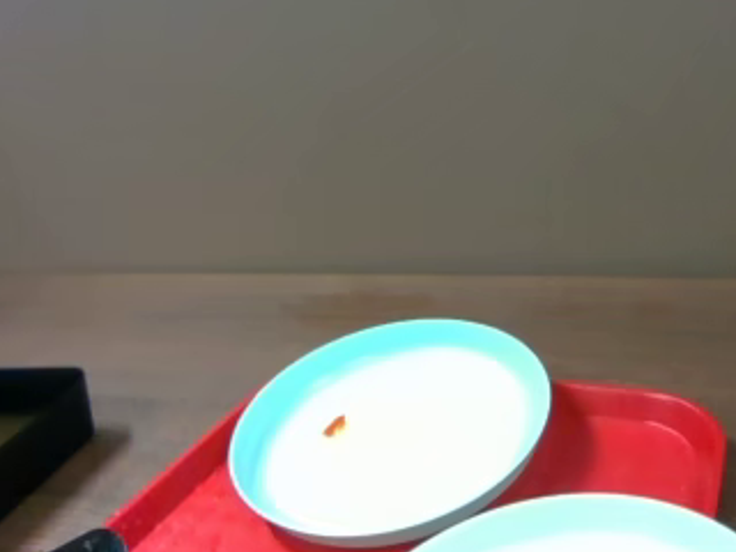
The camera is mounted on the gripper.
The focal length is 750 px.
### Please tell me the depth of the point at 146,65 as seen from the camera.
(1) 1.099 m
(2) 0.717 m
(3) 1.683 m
(2) 0.717 m

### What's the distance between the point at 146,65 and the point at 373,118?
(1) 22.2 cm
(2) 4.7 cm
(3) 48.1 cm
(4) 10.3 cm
(1) 22.2 cm

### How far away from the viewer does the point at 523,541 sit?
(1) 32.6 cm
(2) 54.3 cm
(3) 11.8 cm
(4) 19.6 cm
(1) 32.6 cm

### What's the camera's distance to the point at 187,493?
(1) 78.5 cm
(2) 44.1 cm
(2) 44.1 cm

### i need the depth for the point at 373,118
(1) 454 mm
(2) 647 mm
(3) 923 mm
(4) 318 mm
(2) 647 mm

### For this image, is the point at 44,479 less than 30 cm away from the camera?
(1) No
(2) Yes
(1) No

